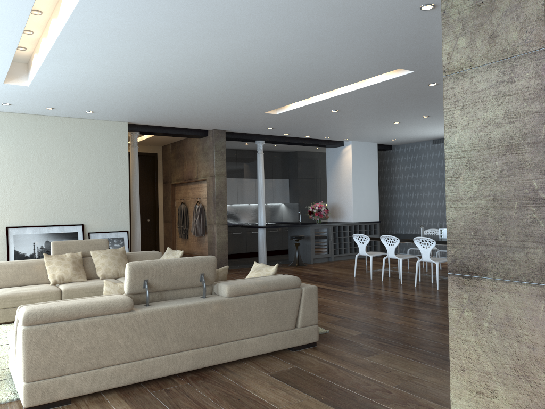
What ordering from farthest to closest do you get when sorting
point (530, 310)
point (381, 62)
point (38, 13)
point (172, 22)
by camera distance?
point (381, 62)
point (38, 13)
point (172, 22)
point (530, 310)

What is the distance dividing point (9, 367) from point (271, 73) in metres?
4.11

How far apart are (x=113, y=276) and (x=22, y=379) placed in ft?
11.7

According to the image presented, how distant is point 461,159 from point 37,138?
7448 millimetres

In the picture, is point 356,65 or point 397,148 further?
point 397,148

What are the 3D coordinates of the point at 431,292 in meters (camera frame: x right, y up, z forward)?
(2.44, -1.35, 7.23)

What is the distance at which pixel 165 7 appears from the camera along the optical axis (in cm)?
383

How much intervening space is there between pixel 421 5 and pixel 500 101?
2.10 metres

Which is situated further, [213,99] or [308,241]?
[308,241]

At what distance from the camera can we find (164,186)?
476 inches

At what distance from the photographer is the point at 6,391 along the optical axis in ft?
11.6

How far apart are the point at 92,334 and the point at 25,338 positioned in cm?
43

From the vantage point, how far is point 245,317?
412 centimetres

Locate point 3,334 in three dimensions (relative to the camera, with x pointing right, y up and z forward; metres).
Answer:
(-2.97, -1.43, 5.22)

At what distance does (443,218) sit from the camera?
11.8 m

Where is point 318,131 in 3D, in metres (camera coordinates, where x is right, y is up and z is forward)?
(1.00, 1.60, 10.30)

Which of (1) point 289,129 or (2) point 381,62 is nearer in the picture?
(2) point 381,62

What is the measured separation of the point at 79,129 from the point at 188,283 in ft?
17.7

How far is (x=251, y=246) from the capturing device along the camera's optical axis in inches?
506

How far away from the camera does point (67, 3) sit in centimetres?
400

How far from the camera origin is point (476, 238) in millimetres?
2268

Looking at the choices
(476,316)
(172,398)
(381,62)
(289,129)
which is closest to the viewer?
(476,316)

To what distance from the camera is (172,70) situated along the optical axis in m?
5.55
